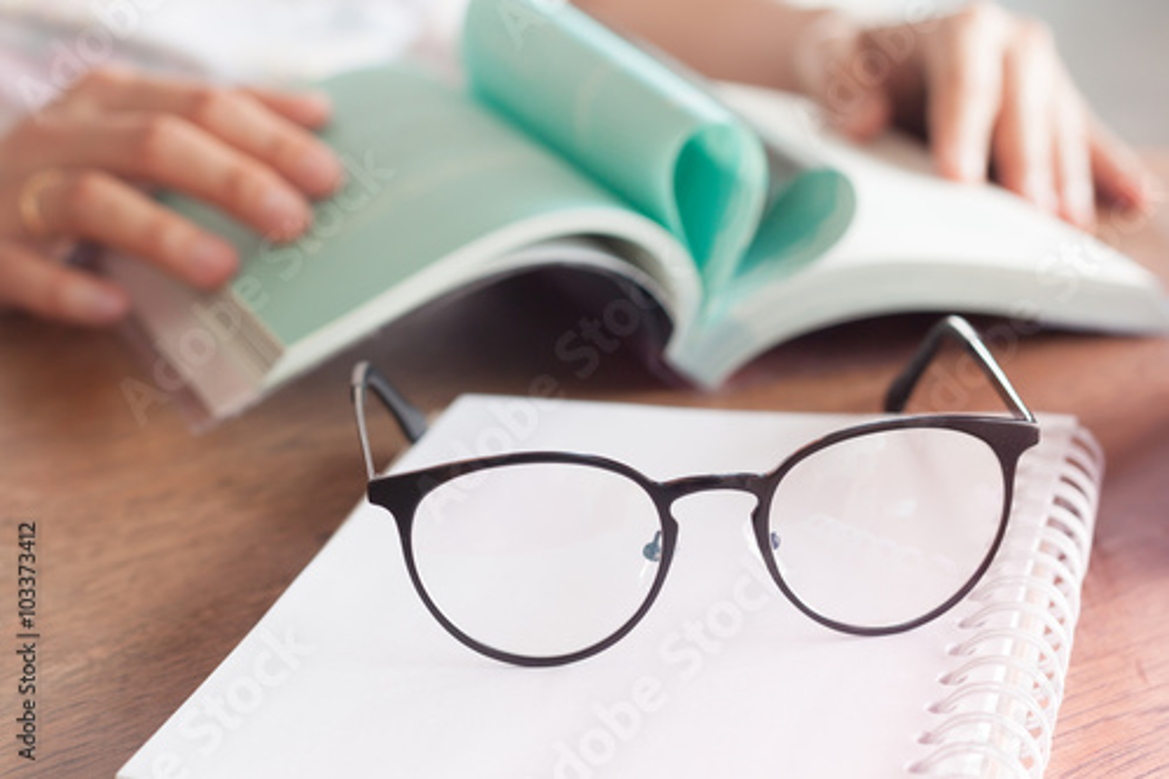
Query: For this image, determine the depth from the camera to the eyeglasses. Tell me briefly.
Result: Maybe 14.8 inches.
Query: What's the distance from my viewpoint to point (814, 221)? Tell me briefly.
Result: I'd estimate 18.6 inches.
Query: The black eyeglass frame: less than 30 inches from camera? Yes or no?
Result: Yes
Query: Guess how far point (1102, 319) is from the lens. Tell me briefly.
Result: I'd say 19.3 inches.
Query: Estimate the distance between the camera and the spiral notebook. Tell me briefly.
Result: I'd say 13.6 inches.
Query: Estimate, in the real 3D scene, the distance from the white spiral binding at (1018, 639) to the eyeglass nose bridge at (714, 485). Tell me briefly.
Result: My estimate is 2.7 inches.
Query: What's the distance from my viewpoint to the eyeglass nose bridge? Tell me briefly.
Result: It's 14.6 inches away.
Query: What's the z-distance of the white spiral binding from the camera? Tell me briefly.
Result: About 13.6 inches from the camera.
